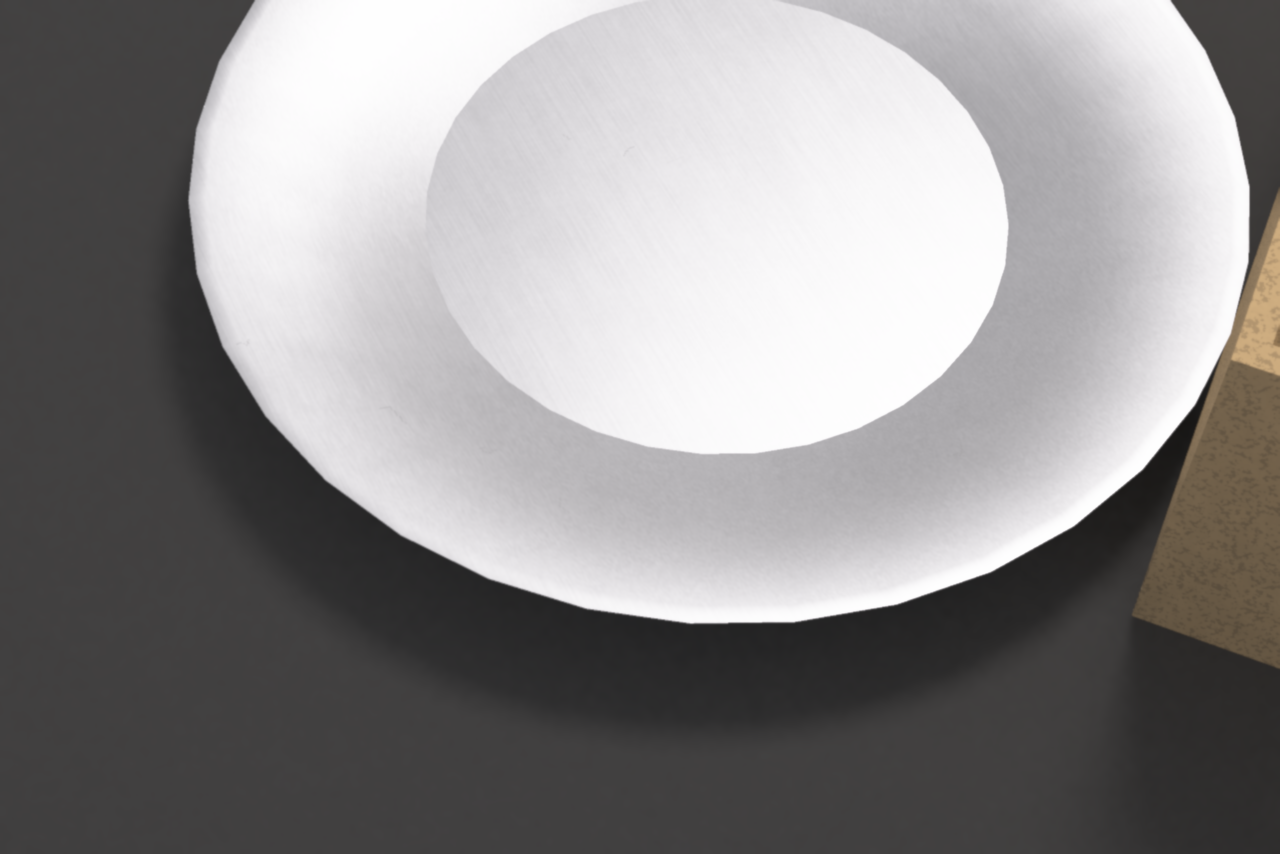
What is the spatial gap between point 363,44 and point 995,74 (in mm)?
121

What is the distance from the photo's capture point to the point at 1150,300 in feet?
1.325

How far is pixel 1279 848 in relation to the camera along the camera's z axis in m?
0.363

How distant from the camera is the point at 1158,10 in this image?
43.6 centimetres

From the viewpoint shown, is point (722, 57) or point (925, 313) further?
point (722, 57)

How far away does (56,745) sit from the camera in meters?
0.372

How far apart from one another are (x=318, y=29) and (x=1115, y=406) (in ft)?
0.541

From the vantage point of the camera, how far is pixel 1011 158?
17.05 inches

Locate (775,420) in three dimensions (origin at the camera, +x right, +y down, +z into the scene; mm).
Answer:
(24, -1, 402)

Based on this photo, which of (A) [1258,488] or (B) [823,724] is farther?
(B) [823,724]

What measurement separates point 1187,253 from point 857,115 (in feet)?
0.230

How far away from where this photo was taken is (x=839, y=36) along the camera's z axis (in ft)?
1.480

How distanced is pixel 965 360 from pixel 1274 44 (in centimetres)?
10.5

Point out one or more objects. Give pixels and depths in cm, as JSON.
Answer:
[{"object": "plate", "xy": [721, 279], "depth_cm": 41.9}]

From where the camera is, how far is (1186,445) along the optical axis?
0.405m

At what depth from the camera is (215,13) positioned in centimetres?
45.9

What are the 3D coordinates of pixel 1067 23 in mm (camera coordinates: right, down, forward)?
(82, -77, 441)

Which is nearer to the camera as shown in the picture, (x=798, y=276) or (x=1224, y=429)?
(x=1224, y=429)
